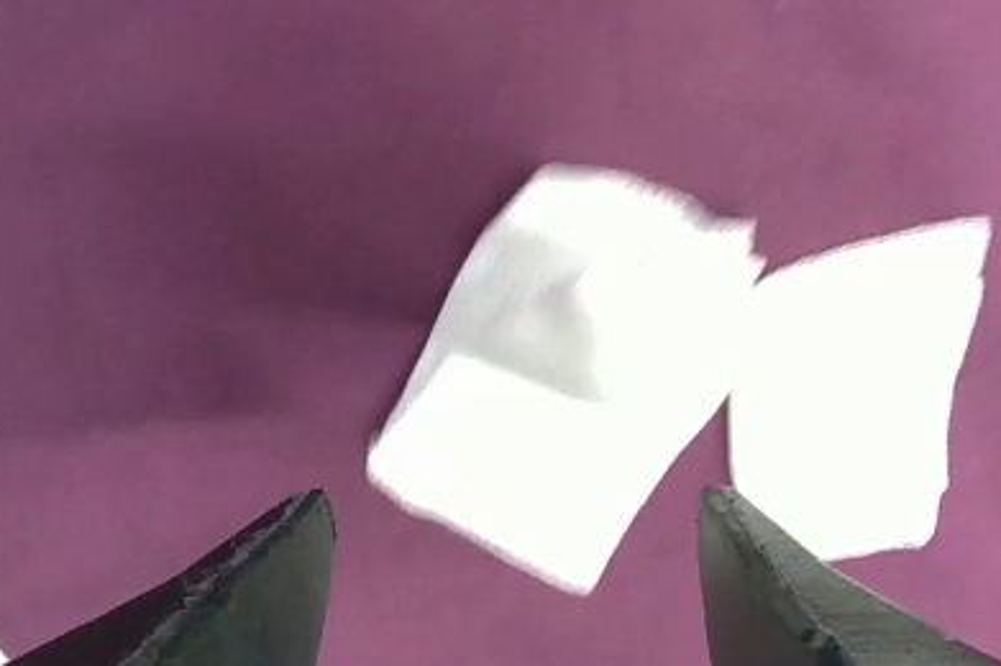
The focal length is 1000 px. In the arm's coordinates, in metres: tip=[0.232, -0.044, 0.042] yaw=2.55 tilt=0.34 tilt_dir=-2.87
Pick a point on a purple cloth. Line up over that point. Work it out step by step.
Purple cloth: pixel (160, 34)
Going straight down, the gripper lands at: (483, 383)
Gap right in the image ≈ -0.041 m
Gap up in the image ≈ 0.063 m
Image right, in the arm's axes = (cos(yaw), sin(yaw)) = (cos(2.55), sin(2.55)) = (-0.830, 0.558)
Image up, in the arm's axes = (-sin(yaw), cos(yaw)) = (-0.558, -0.830)
Move = gap right × image right + gap up × image up = -0.041 × (-0.830, 0.558) + 0.063 × (-0.558, -0.830) = (-0.001, -0.075) m
Goal = tip + move = (0.232, -0.044) + (-0.001, -0.075) = (0.231, -0.119) m
Length of the move = √((-0.001)² + (-0.075)²) = 0.075 m
Already lined up (within 0.02 m)? 0.075 ≥ 0.02, so no
